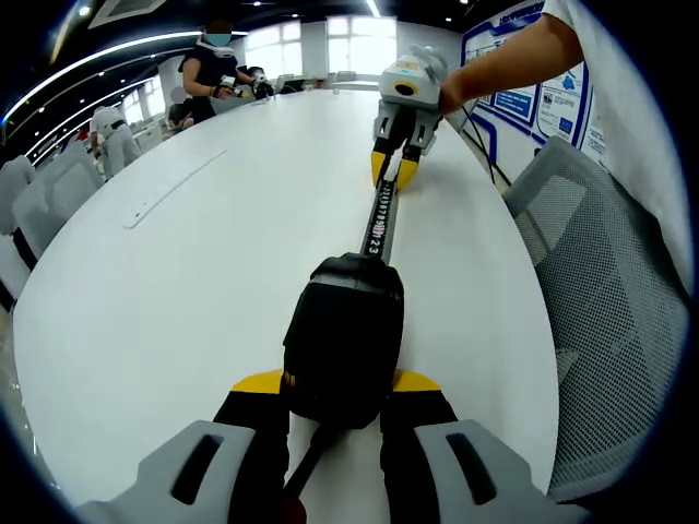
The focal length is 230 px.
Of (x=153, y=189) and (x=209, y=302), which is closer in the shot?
(x=209, y=302)

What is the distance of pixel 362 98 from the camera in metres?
1.022

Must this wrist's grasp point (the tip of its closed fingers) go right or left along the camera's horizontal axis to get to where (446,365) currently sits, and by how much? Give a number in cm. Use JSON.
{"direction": "right", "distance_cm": 7.0}

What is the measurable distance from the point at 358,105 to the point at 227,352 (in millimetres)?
1052

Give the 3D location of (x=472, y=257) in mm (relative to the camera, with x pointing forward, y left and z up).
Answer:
(219, -136, 10)

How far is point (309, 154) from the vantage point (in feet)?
1.289

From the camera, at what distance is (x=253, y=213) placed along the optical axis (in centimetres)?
26.5

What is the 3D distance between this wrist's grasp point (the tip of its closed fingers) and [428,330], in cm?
8.0

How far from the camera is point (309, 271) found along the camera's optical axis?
0.204 metres

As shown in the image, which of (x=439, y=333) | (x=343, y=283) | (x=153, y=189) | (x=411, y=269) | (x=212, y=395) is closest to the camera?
(x=343, y=283)

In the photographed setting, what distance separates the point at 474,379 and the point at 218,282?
23.2 centimetres

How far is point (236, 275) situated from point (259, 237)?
5.4 cm

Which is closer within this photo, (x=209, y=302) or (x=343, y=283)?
(x=343, y=283)

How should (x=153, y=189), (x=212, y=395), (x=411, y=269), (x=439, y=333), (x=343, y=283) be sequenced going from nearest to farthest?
1. (x=343, y=283)
2. (x=212, y=395)
3. (x=439, y=333)
4. (x=411, y=269)
5. (x=153, y=189)

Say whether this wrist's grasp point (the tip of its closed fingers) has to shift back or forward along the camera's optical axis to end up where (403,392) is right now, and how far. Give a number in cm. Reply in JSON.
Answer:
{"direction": "back", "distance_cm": 3.1}

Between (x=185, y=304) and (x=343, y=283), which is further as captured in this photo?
(x=185, y=304)

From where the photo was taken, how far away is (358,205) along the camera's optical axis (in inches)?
10.78

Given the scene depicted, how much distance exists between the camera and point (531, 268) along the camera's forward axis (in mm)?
209

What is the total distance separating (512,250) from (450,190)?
136 millimetres

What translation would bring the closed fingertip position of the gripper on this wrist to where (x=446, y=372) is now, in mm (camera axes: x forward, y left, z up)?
(26, -69, -17)

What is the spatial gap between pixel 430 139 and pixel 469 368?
272 millimetres

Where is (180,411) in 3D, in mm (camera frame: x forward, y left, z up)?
(112, 120, -106)

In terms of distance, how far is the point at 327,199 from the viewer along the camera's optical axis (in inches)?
11.20

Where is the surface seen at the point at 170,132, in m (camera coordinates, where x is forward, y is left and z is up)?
(1.907, 2.184, 1.689)

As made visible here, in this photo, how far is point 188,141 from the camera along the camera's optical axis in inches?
23.40

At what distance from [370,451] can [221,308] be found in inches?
6.28

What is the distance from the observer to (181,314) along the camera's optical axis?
0.168 metres
